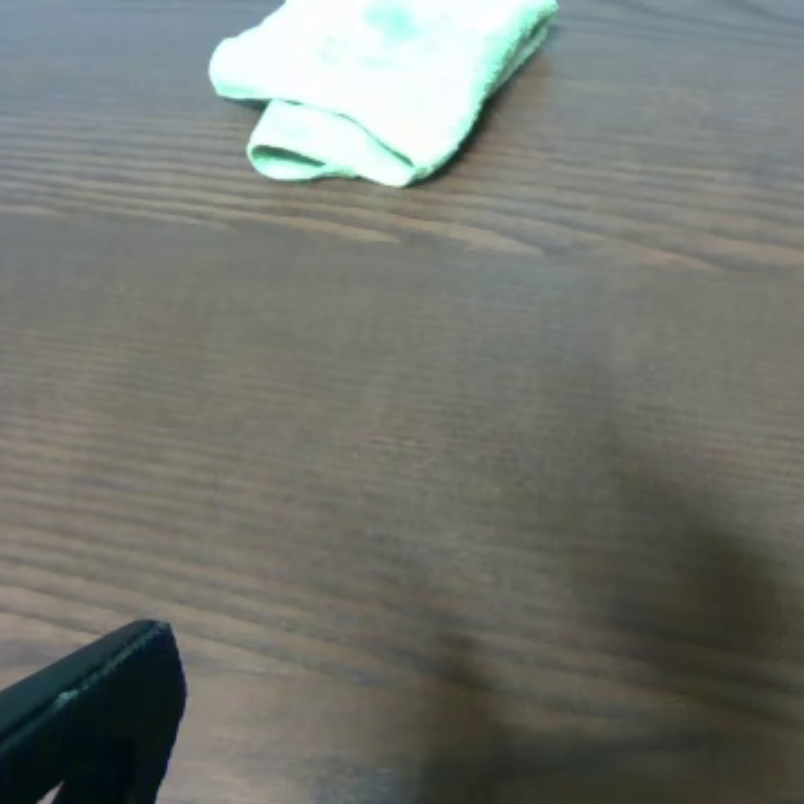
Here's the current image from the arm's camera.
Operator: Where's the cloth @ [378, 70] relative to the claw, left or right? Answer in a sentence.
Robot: To line up with the cloth @ [378, 70], the gripper must shift left.
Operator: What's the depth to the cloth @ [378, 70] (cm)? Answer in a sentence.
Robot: In camera coordinates, the cloth @ [378, 70] has a depth of 33.9 cm.
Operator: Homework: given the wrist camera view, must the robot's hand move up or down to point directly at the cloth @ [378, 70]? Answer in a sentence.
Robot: The gripper, to aim squarely at the cloth @ [378, 70], must move in the image up.
